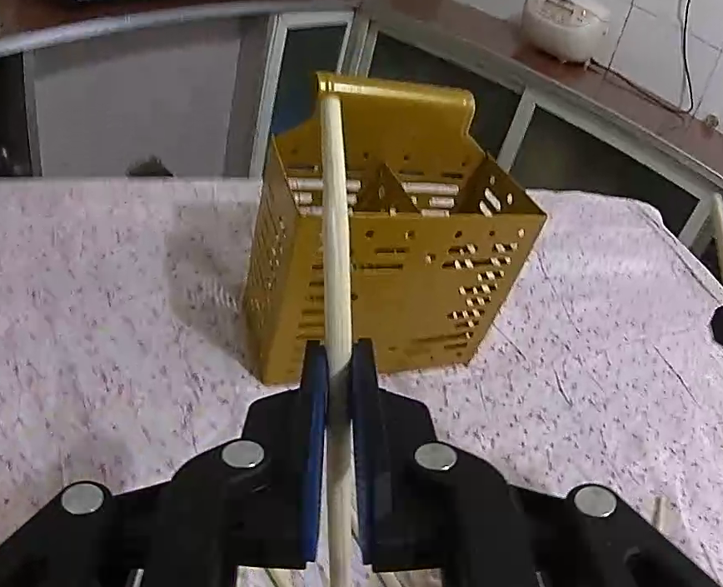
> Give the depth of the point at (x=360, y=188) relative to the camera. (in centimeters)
31.7 cm
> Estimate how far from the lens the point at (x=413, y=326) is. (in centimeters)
30.9 cm
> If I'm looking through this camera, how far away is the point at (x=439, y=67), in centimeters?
121.6 cm
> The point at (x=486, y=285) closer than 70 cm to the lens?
yes
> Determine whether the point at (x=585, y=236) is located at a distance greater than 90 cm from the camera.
no
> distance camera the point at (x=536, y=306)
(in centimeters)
42.6 cm
